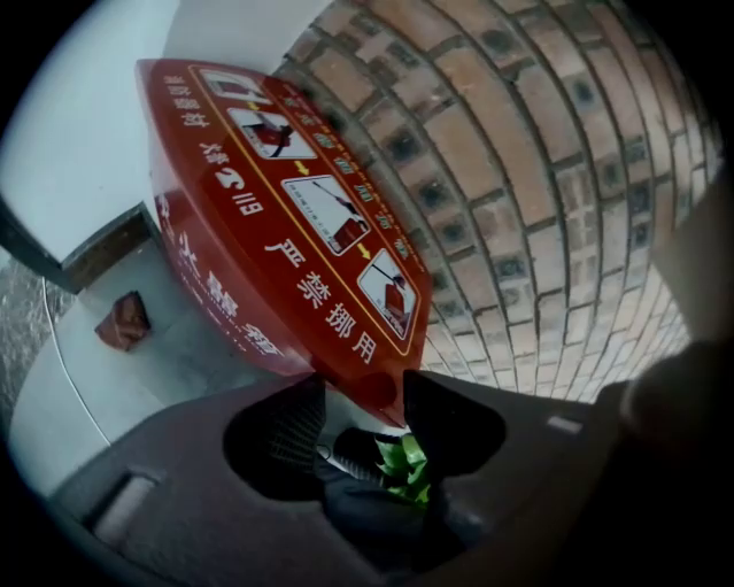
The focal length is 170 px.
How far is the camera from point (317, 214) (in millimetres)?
104

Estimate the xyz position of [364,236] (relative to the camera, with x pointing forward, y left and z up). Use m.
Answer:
(0.143, 0.002, 0.049)

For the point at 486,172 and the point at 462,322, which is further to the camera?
the point at 462,322

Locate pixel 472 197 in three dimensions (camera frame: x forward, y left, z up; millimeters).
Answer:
(183, -135, 122)

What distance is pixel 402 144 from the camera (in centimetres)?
17.3

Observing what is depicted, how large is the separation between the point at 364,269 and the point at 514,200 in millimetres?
211

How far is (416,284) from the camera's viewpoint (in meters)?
0.18

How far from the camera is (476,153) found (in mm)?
147

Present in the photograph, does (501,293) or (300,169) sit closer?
(300,169)

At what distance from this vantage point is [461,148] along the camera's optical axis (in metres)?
0.15

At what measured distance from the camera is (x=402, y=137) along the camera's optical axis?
16.8 centimetres

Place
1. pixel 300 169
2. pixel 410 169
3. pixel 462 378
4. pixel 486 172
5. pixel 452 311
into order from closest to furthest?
pixel 300 169, pixel 486 172, pixel 410 169, pixel 452 311, pixel 462 378

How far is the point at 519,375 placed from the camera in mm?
365

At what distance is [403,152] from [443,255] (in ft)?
0.52

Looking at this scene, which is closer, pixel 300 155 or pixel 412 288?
pixel 300 155

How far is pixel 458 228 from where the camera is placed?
0.713 ft

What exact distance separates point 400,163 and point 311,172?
14.1 centimetres

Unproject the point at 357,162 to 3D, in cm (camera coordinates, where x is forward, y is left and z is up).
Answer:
(17.7, 1.1, 15.6)

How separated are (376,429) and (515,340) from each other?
0.88 m

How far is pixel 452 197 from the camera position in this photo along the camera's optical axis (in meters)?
0.20

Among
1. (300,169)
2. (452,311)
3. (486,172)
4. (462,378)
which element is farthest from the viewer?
(462,378)

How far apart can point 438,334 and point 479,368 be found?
184 mm

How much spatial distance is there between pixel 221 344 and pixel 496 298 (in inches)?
29.84
